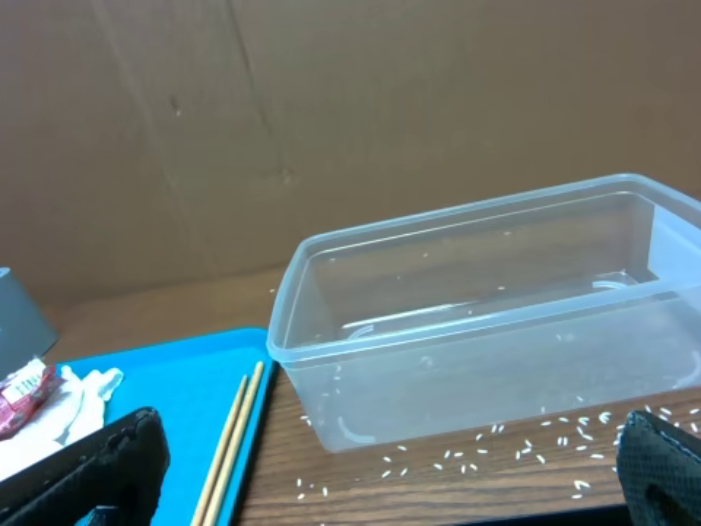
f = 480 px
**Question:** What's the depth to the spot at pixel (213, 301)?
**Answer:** roughly 616 mm

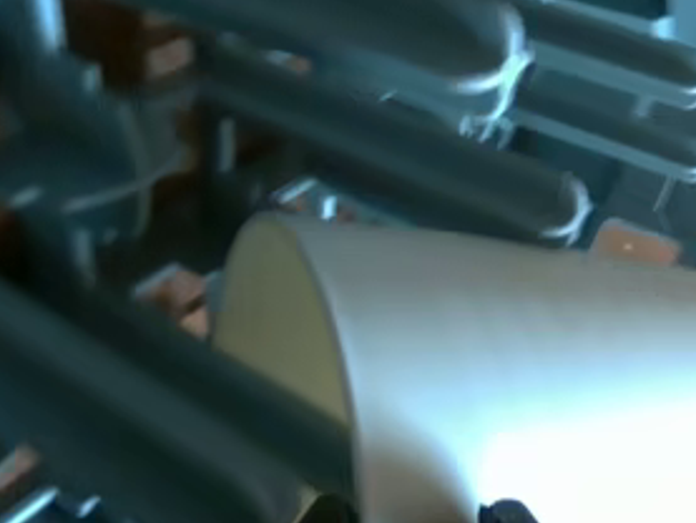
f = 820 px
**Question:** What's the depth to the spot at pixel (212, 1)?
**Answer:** roughly 95 mm

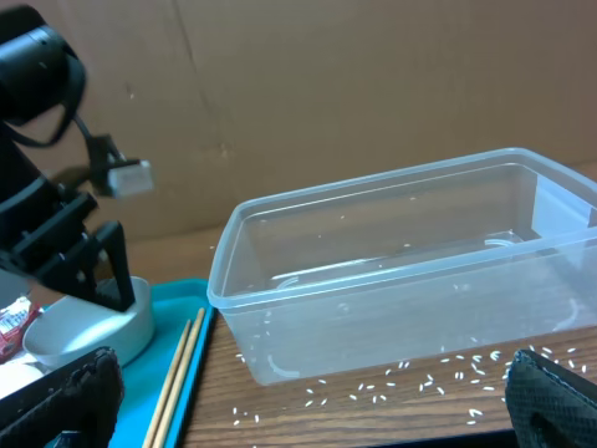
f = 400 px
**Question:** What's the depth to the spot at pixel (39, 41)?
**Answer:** roughly 285 mm

